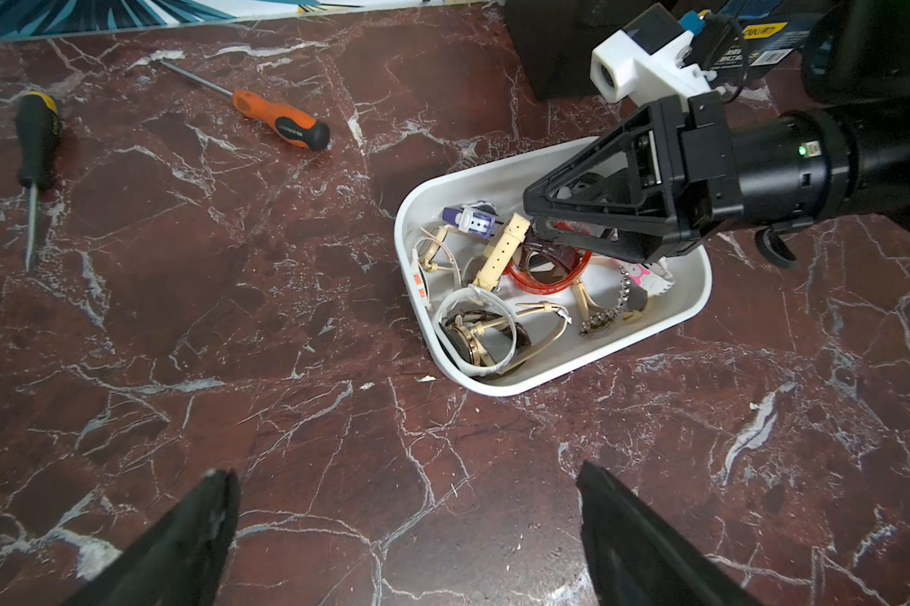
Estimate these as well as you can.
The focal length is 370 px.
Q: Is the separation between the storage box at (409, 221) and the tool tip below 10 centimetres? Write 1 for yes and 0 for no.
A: 0
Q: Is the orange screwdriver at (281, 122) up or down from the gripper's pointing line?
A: Up
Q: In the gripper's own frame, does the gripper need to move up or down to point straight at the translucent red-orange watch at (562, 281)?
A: Down
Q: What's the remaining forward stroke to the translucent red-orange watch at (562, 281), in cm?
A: 22.7 centimetres
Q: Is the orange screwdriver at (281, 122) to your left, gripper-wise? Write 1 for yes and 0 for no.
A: 1
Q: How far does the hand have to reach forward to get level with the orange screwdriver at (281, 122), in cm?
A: 30.7 centimetres
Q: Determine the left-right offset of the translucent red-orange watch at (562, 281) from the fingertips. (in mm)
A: Right: 138 millimetres
